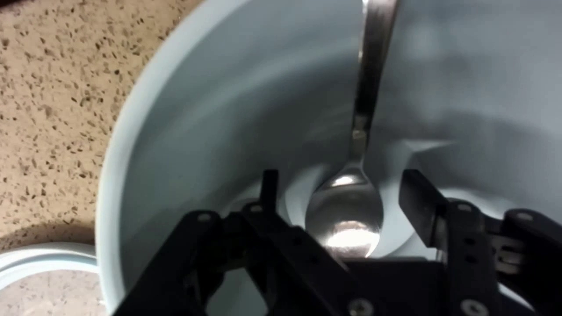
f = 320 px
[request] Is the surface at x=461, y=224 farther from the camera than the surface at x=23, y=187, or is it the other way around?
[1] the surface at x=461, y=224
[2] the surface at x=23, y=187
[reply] [2] the surface at x=23, y=187
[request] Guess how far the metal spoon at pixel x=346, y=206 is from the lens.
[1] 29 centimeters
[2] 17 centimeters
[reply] [2] 17 centimeters
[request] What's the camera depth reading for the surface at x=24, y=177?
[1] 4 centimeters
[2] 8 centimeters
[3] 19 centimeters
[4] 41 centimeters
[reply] [3] 19 centimeters
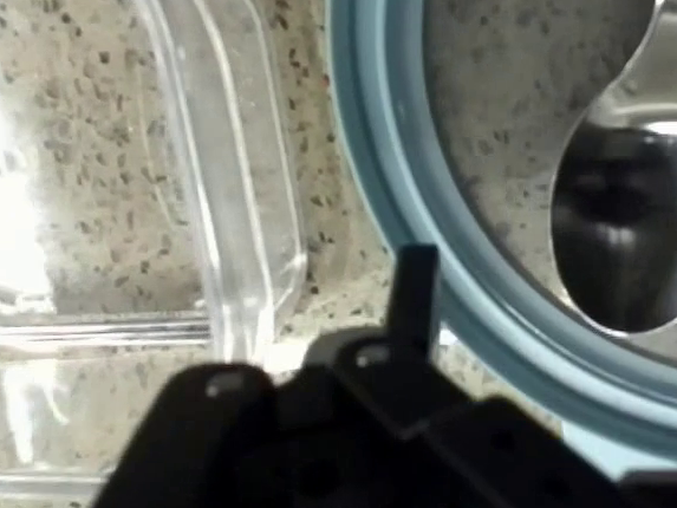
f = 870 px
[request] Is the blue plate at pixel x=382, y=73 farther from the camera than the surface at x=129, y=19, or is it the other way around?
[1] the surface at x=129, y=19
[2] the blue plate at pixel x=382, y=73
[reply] [1] the surface at x=129, y=19
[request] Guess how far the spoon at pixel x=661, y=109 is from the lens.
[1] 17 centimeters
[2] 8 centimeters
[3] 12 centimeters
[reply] [1] 17 centimeters
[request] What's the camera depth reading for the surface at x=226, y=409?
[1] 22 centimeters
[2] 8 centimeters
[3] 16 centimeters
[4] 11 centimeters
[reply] [4] 11 centimeters
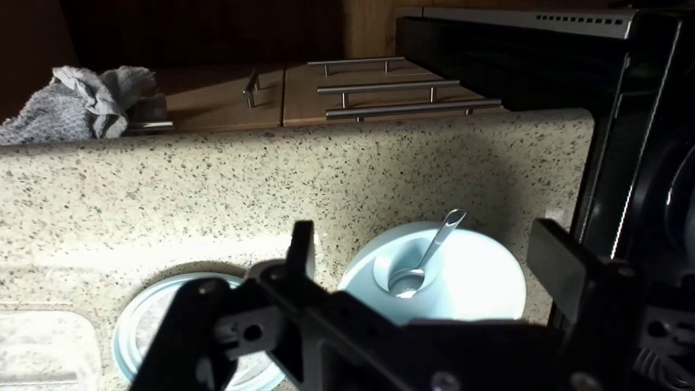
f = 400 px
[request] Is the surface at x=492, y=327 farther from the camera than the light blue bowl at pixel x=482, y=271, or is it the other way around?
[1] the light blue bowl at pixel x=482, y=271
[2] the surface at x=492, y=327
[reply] [1] the light blue bowl at pixel x=482, y=271
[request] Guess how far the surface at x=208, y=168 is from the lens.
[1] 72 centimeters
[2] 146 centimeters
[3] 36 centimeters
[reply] [3] 36 centimeters
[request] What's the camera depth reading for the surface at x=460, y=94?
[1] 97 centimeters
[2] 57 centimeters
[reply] [2] 57 centimeters
